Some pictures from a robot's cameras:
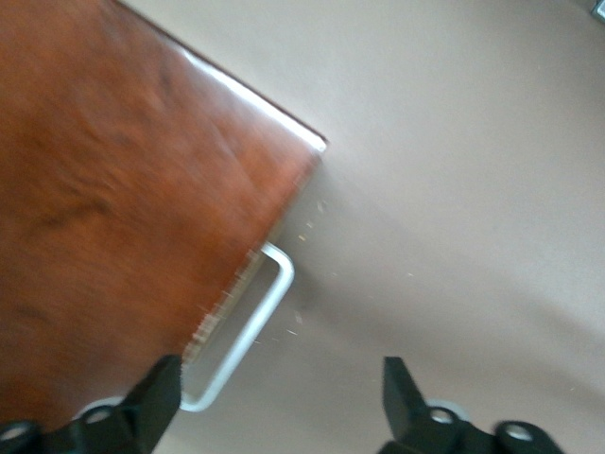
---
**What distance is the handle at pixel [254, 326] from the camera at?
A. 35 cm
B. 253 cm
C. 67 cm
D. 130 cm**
A

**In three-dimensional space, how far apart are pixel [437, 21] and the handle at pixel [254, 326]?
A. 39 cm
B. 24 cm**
A

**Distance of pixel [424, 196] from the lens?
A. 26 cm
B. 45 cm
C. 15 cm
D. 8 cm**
B

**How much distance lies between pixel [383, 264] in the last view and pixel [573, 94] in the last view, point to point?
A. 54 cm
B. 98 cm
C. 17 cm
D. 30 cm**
D

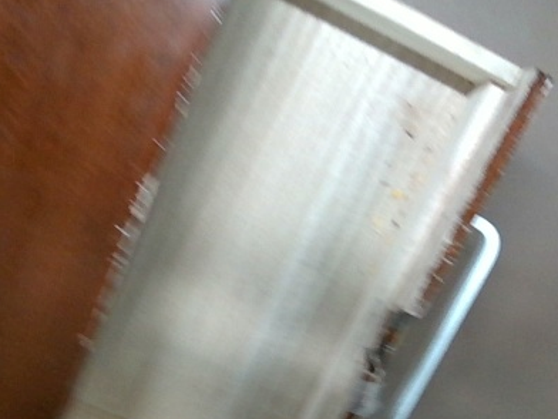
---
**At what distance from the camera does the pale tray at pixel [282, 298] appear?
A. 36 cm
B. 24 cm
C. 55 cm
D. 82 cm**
A

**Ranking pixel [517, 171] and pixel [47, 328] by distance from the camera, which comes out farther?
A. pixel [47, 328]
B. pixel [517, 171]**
B

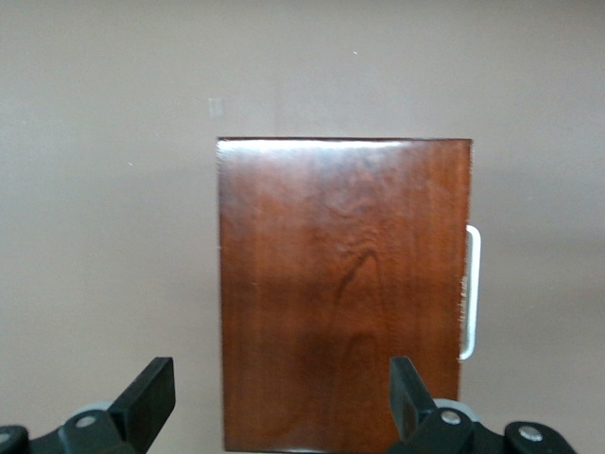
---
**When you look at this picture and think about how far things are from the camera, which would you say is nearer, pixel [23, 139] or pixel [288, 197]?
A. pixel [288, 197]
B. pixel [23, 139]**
A

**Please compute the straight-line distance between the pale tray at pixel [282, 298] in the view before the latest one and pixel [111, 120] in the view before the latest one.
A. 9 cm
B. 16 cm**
B

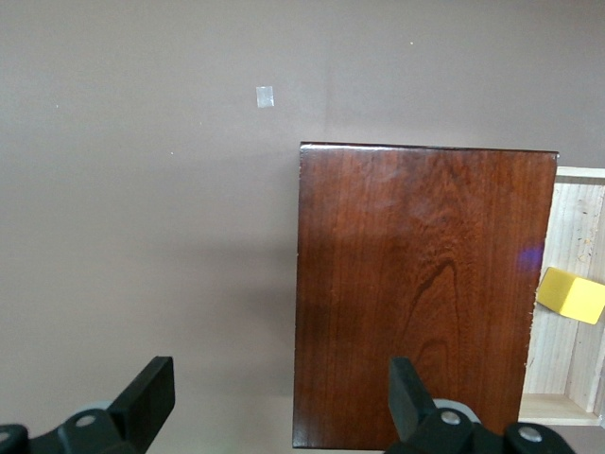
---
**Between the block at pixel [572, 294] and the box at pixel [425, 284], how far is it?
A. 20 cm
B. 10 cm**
A

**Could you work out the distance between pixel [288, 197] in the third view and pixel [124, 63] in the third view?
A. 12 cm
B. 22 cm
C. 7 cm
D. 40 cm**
D

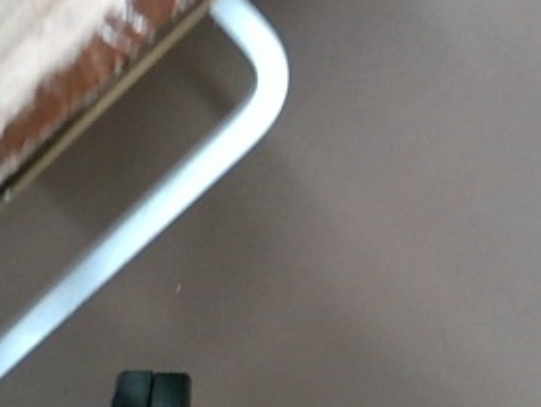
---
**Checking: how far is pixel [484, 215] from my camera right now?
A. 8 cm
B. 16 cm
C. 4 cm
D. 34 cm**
D

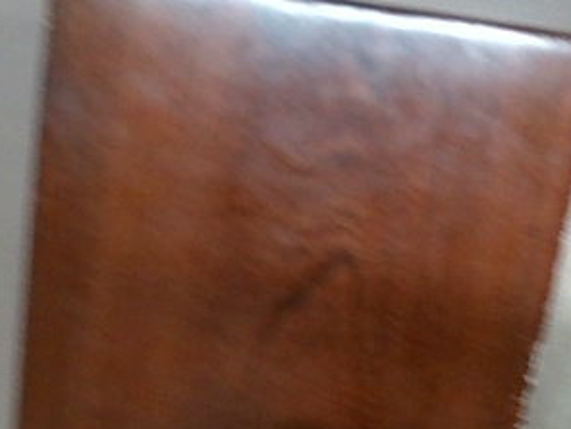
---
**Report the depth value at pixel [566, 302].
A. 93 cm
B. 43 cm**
B

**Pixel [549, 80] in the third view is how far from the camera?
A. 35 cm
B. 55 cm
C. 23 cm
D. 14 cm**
B

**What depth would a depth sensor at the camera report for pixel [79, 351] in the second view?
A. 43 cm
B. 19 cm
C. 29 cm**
C

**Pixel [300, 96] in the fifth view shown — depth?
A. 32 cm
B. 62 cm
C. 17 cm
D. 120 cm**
A

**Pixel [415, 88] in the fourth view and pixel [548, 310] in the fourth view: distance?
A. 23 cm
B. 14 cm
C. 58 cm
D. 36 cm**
D

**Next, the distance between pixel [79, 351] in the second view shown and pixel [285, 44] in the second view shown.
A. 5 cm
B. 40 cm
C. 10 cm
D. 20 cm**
D

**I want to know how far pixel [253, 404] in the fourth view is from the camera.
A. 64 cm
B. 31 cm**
A

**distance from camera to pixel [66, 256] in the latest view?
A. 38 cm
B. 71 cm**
A

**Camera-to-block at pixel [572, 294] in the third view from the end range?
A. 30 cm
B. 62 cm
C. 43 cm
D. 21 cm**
C

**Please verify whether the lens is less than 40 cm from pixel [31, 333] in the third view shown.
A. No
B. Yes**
A

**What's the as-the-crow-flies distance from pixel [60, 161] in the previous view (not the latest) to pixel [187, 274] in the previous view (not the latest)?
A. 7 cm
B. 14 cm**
A

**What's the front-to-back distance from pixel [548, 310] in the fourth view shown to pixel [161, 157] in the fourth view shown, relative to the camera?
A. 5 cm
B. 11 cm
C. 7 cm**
C

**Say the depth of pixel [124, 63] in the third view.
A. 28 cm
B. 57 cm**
B

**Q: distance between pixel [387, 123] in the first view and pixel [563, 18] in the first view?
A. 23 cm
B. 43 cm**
A

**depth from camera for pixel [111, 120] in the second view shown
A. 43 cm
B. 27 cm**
B

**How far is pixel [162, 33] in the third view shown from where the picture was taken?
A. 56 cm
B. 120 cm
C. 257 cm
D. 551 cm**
A

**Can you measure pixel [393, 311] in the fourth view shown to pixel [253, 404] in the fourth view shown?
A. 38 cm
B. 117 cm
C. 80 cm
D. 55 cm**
A

